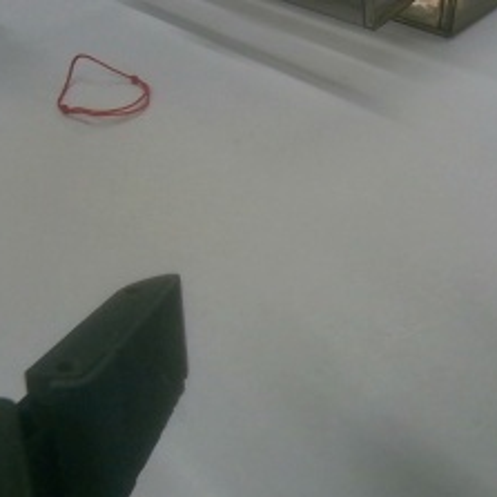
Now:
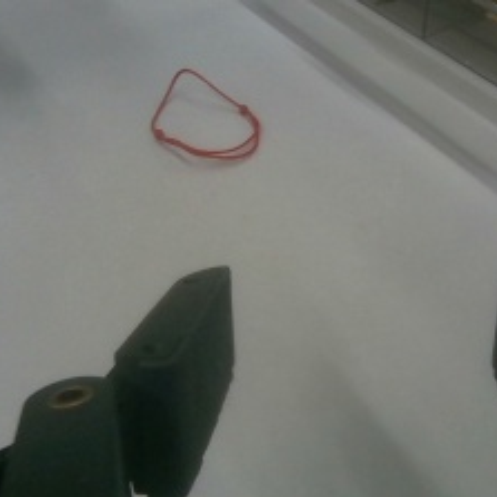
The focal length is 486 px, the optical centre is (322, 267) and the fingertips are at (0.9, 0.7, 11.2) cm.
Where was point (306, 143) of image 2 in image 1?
[190, 93]
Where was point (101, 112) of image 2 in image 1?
[11, 102]
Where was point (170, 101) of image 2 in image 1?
[70, 83]
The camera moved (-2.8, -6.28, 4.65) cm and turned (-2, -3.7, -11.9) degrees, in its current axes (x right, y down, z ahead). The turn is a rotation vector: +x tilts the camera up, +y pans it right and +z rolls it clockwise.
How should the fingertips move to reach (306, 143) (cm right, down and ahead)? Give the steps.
In image 1: (190, 93)
Lens distortion: small
With the camera's turn undone = (190, 93) rotated by (2, 3.7, 11.9) degrees = (262, 56)
Shift in y = 56 - 143 = -87 px
Pixels from centre = 56 - 267 = -211 px
Depth = (focal length * move down - pixels from centre * move ahead) / shift = (486 * (-6.28) - (-211) * 4.65) / (-87) = (-3052.08 - (-981.15)) / (-87) = -2070.93 / (-87) = 23.8 cm
Right of the camera = (x - centre x) * depth / focal length = (306 - 322) * 23.8 / 486 = -0.8 cm
Down from the camera = (y - centre y) * depth / focal length = (143 - 267) * 23.8 / 486 = -6.1 cm
Offset = (right, down, depth) - fingertips = (-0.8, -6.1, 23.8) - (0.9, 0.7, 11.2) = (-1.7, -6.8, 12.6) cm
Between the fingers? no
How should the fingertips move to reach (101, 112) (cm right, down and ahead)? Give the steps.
In image 1: (11, 102)
Lens distortion: small
With the camera's turn undone = (11, 102) rotated by (2, 3.7, 11.9) degrees = (90, 33)
Shift in y = 33 - 112 = -79 px
Pixels from centre = 33 - 267 = -234 px
Depth = (focal length * move down - pixels from centre * move ahead) / shift = (486 * (-6.28) - (-234) * 4.65) / (-79) = (-3052.08 - (-1088.1)) / (-79) = -1963.98 / (-79) = 24.9 cm
Right of the camera ≈ -11.4 cm
Down from the camera ≈ -8.0 cm
Offset = (right, down, depth) - fingertips = (-11.4, -8.0, 24.9) - (0.9, 0.7, 11.2) = (-12.3, -8.7, 13.7) cm
Between the fingers? no
